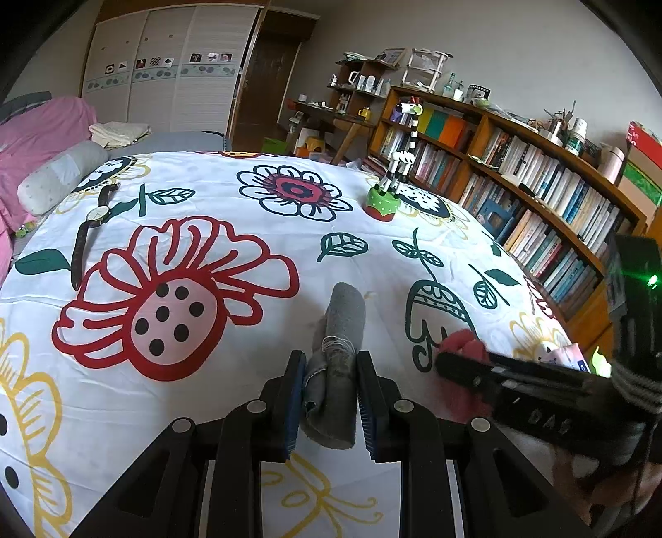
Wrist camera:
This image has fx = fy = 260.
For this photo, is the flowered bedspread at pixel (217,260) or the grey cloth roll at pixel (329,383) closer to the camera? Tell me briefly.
the grey cloth roll

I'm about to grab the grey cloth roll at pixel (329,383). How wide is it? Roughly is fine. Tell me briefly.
Roughly 0.02 m.

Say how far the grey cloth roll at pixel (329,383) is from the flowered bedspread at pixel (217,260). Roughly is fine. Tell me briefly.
I'd say 0.14 m.

